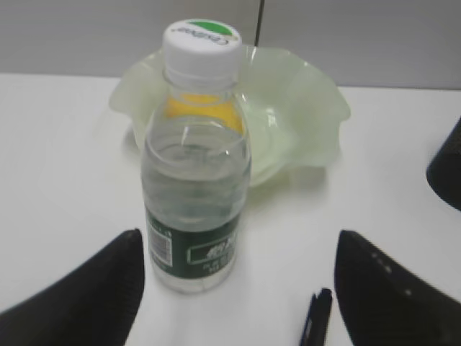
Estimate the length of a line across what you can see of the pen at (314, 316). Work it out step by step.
Physical span ≈ 1.3 cm
Edge pixels: (307, 315), (327, 320)
Apparent span = √((327 − 307)² + (320 − 315)²) = 21 px
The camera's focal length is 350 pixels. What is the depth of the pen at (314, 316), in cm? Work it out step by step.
Distance from the camera = focal length × physical span ÷ apparent span = 350 × 1.3 ÷ 21 = 21.7 cm
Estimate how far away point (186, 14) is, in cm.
38.2
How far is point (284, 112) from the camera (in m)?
0.382
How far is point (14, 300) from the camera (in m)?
0.229
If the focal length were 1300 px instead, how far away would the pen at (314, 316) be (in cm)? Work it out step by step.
Distance from the camera = focal length × physical span ÷ apparent span = 1300 × 1.3 ÷ 21 = 80.5 cm
